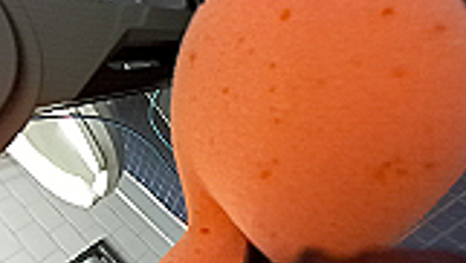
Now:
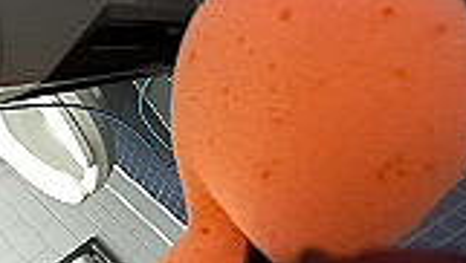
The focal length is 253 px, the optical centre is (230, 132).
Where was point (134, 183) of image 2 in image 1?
[140, 186]
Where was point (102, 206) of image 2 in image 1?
[111, 209]
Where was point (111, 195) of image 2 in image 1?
[119, 198]
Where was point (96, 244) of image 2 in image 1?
[105, 247]
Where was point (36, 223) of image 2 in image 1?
[46, 225]
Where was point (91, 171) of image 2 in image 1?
[102, 177]
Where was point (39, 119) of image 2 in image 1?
[54, 128]
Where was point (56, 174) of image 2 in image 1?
[68, 178]
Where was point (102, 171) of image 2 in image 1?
[112, 177]
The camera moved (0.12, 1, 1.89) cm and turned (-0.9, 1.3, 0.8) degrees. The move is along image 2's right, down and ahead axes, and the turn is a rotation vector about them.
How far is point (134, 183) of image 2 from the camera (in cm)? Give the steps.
Match in image 1: (140, 186)
Lens distortion: small
Corrected for the turn = (140, 186) rotated by (0.9, -1.3, -0.8) degrees = (135, 184)
Shift in x = 135 - 134 = 1 px, too small to triangulate
Depth ≈ 111.3 cm
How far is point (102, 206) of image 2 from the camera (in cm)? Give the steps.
Match in image 1: (111, 209)
Lens distortion: small
Corrected for the turn = (111, 209) rotated by (0.9, -1.3, -0.8) degrees = (106, 207)
Shift in x = 106 - 102 = 4 px, too small to triangulate
Depth ≈ 100.9 cm
